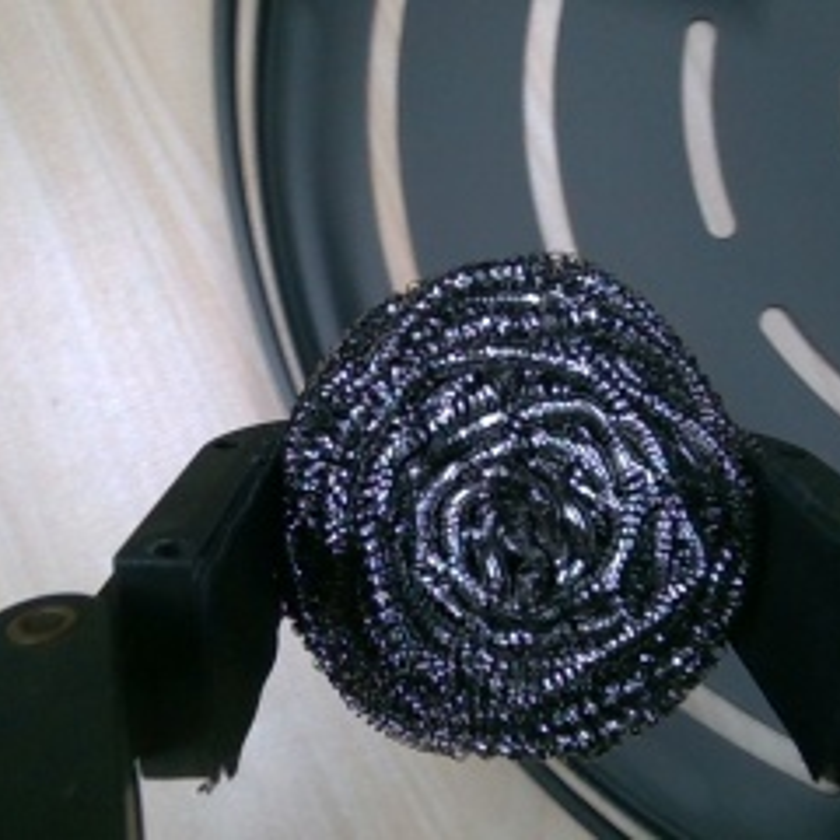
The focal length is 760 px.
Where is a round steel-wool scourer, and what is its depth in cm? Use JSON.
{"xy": [519, 488], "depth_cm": 7.1}
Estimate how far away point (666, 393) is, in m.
0.07
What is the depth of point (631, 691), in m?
0.07
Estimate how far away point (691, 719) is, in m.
0.18
